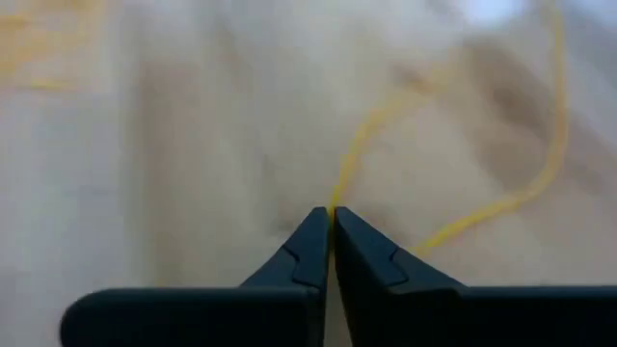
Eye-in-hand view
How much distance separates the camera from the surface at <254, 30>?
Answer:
170 millimeters
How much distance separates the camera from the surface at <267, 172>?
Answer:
136 millimeters
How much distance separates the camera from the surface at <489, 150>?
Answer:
144 millimeters
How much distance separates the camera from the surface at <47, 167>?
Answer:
126 millimeters
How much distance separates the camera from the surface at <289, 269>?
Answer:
65 millimeters
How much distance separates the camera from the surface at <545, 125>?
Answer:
148 millimeters
